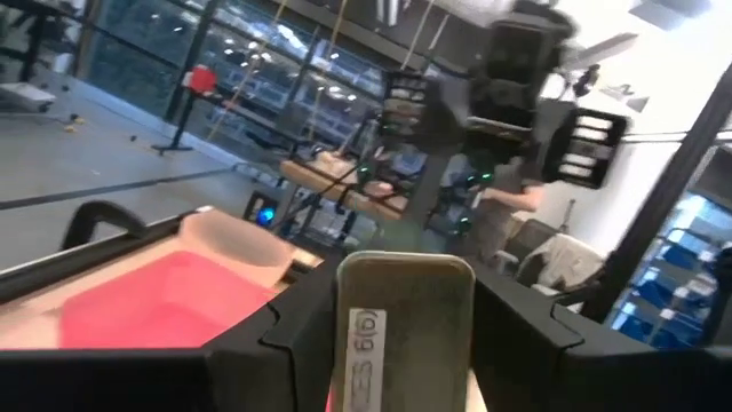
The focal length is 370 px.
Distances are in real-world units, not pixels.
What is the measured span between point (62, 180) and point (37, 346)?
2798 millimetres

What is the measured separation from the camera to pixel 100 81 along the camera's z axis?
14.717 ft

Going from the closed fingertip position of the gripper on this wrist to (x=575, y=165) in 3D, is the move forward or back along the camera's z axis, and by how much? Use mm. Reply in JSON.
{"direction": "forward", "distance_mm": 166}

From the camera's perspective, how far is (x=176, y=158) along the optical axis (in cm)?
403.4

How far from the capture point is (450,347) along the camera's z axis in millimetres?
86

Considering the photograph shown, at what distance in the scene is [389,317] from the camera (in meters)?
0.09

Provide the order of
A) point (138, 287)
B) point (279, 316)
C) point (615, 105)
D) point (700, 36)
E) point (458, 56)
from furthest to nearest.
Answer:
point (458, 56) > point (615, 105) > point (700, 36) > point (138, 287) > point (279, 316)

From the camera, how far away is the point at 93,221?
1.725ft

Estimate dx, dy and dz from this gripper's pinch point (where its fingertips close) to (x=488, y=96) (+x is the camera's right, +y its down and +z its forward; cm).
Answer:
(8.4, -10.7, 18.0)

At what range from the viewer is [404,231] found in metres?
0.61

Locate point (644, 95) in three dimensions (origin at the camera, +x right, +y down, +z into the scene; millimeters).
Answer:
(2591, -1072, 3440)

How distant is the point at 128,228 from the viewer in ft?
1.74

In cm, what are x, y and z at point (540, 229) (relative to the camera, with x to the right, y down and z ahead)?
(163.4, 18.6, 350.8)

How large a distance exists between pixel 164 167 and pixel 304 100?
1.70m

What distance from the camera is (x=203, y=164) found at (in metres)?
4.23

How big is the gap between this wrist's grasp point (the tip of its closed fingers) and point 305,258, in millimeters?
709

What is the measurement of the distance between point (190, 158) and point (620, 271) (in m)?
4.44

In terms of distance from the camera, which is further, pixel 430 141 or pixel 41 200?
pixel 41 200

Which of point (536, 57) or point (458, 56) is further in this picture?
point (458, 56)

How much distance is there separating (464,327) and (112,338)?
36.8 centimetres

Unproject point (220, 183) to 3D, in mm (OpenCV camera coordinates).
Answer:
(-1556, -274, 3887)

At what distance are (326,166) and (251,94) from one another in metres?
2.77

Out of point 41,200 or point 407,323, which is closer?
point 407,323

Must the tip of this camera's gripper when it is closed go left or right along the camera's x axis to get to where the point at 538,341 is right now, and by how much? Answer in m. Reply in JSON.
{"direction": "right", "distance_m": 0.019}

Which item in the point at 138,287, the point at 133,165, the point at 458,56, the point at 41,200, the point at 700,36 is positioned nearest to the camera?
the point at 138,287

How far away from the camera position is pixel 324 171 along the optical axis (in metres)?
2.09

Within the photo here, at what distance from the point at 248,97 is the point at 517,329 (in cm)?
474.6
